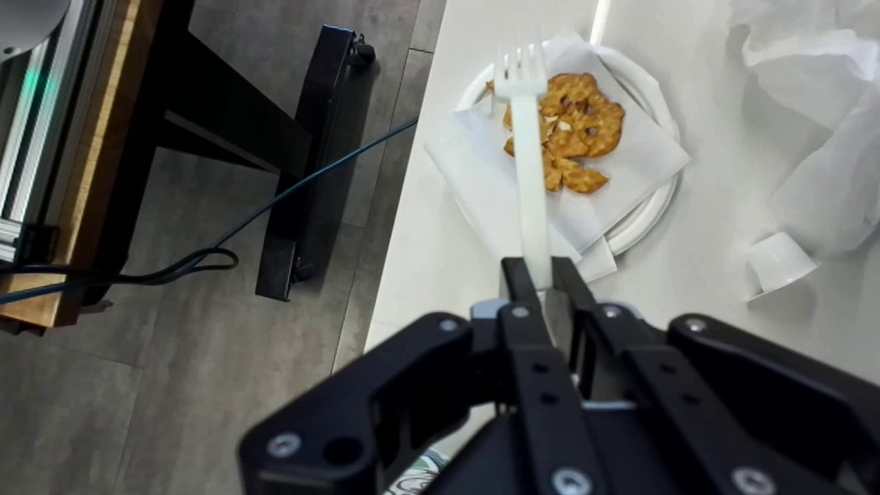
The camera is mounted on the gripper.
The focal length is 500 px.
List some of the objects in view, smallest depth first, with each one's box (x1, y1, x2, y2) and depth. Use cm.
white napkin: [730, 0, 880, 272]; 28.4 cm
white plastic bag: [731, 0, 880, 130]; 29.1 cm
white plastic bag: [771, 85, 880, 256]; 30.3 cm
white napkin: [425, 116, 617, 281]; 31.0 cm
small white paper cup: [746, 232, 818, 297]; 31.4 cm
brown fried food: [562, 168, 608, 194]; 32.4 cm
brown fried food: [542, 148, 562, 191]; 32.5 cm
white plate: [456, 46, 679, 256]; 32.6 cm
brown fried food: [547, 125, 590, 158]; 32.7 cm
brown fried food: [539, 118, 557, 144]; 32.7 cm
white napkin: [454, 34, 690, 252]; 32.7 cm
brown fried food: [560, 101, 624, 157]; 32.8 cm
brown fried food: [539, 74, 598, 117]; 33.0 cm
black metal stand: [92, 0, 375, 300]; 64.4 cm

